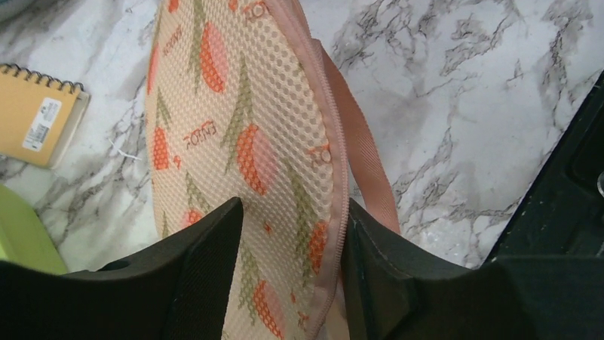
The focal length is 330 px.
Prompt: If this photo were flipped top-to-bottom, on which side of centre would the spiral notebook be: left or right?
Response: left

Prompt: If the robot shifts sideways to the camera's right, does it go toward or away from the spiral notebook?
Response: away from

